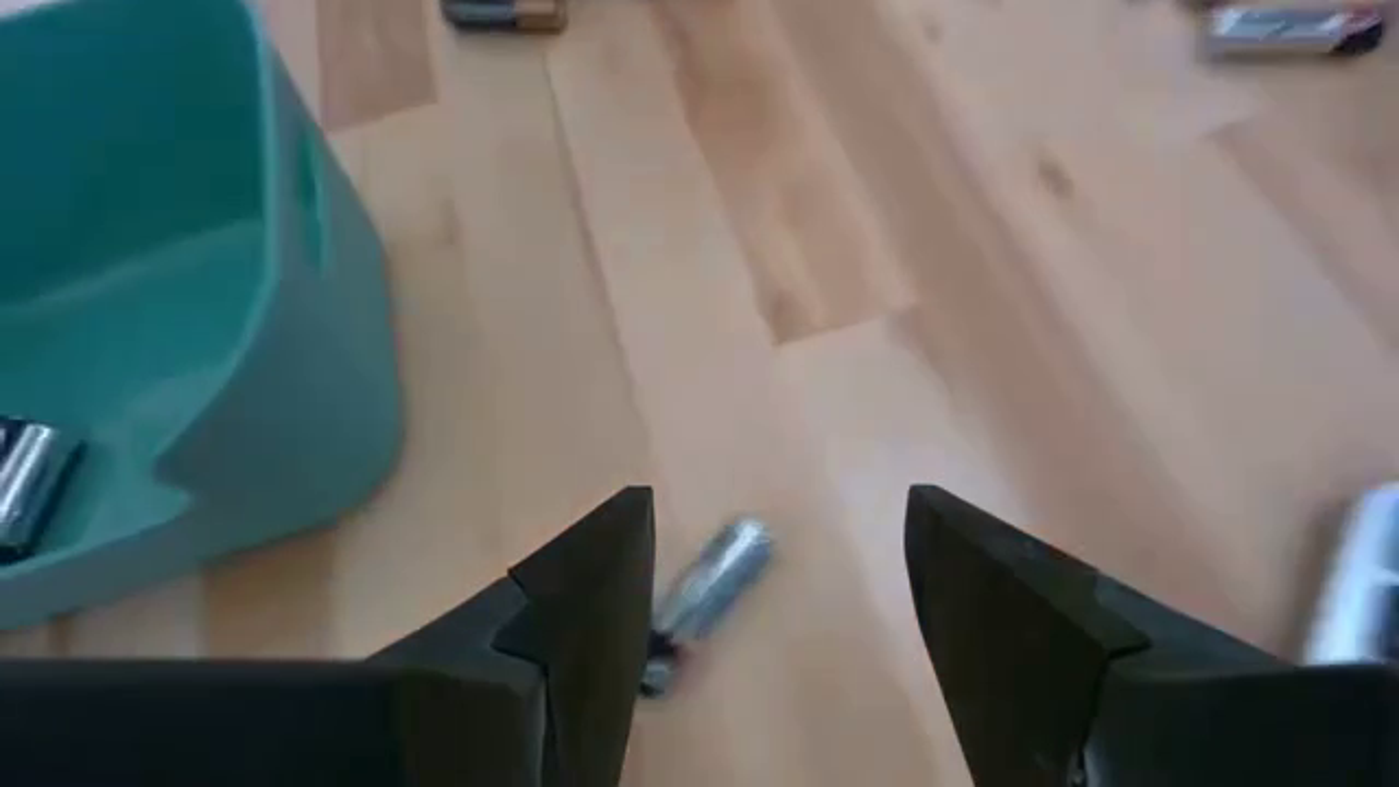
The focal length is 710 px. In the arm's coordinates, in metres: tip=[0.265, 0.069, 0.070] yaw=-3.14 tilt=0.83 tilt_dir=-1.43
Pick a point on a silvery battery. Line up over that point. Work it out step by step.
Silvery battery: at (711, 580)
Where the gripper would land: (800, 604)
Error right in the picture: about -0.021 m
Error up in the picture: about 0.005 m
Picture right, in the arm's axes = (cos(yaw), sin(yaw)) = (cos(-3.14), sin(-3.14)) = (-1.000, -0.002)
Picture up, in the arm's axes = (-sin(yaw), cos(yaw)) = (0.002, -1.000)
Move = error right * picture right + error up * picture up = -0.021 * (-1.000, -0.002) + 0.005 * (0.002, -1.000) = (0.021, -0.005) m
Target = tip + move = (0.265, 0.069) + (0.021, -0.005) = (0.286, 0.064) m
Length of the move = sqrt(0.021^2 + (-0.005)^2) = 0.022 m
Already lined up (within 0.02 m)? 0.022 >= 0.02, so no
